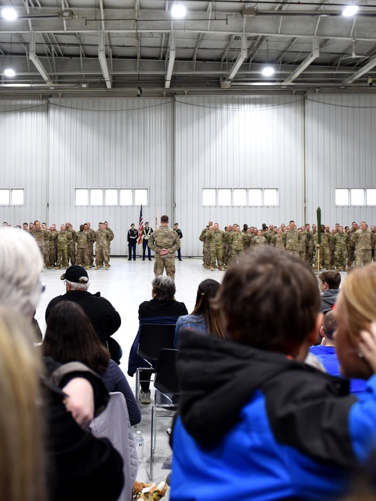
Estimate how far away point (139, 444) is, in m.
3.280
